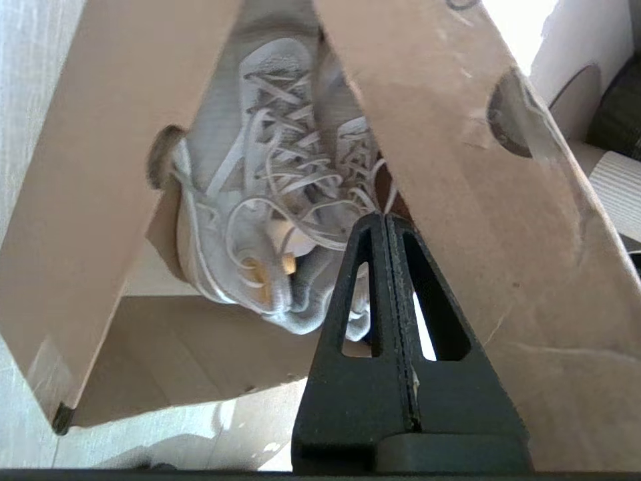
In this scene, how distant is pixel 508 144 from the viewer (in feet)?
0.349

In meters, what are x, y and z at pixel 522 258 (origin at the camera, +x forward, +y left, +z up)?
(0.106, -0.051, -0.005)

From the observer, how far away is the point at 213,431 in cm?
53.6

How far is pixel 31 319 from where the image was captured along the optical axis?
246 millimetres

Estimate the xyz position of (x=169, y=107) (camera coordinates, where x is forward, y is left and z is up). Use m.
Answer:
(0.184, 0.063, 0.055)

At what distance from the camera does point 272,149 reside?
282 millimetres

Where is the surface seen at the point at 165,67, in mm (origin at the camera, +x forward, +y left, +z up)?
(188, 66, 73)

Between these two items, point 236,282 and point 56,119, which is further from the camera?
point 236,282

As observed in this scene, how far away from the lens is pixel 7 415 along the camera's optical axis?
33.9 centimetres

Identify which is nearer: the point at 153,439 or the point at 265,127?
the point at 265,127

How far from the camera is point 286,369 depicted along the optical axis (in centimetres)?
36.7

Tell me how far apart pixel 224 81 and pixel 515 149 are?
0.205m

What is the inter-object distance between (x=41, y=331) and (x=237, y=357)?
147 mm

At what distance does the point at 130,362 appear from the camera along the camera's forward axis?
0.968 ft

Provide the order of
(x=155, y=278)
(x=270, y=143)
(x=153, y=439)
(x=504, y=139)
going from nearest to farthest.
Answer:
(x=504, y=139)
(x=270, y=143)
(x=155, y=278)
(x=153, y=439)

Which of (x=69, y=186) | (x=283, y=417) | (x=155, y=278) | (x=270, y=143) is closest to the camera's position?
(x=69, y=186)

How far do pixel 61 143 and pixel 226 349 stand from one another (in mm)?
192

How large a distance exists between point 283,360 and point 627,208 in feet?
2.250

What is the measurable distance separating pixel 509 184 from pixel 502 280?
0.024 meters

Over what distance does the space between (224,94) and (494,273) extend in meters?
0.213

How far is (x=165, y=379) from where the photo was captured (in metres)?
0.296

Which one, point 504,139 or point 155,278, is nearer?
point 504,139

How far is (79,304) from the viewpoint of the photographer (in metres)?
0.218
